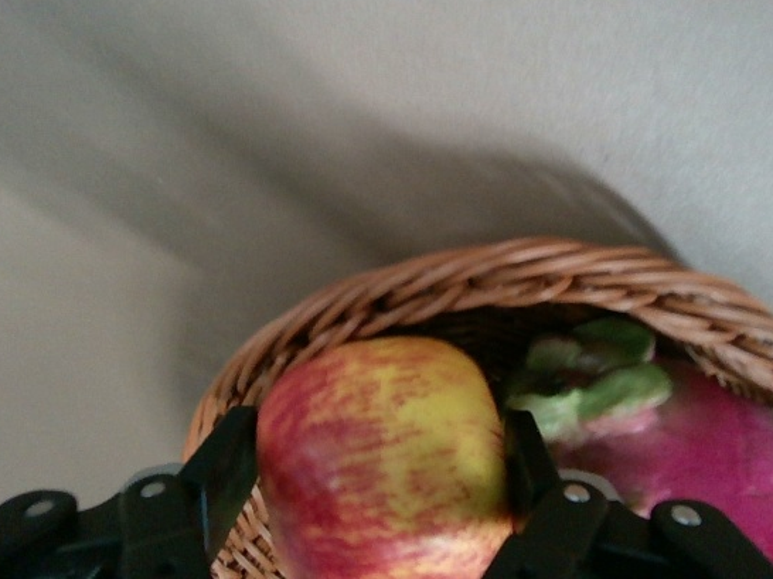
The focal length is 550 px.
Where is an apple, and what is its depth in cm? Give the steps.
Pixel: (381, 469)
Endpoints: (258, 457), (503, 457)
Span in the image = 503 - 258 = 245 px
Real span ~ 6.1 cm
Distance = focal length * real span / span in the image = 550 * 6.1 / 245 = 13.7 cm
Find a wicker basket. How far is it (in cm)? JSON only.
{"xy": [483, 299], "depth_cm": 15.2}
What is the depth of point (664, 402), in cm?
15.9
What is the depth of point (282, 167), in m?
0.209
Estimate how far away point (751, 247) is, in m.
0.221
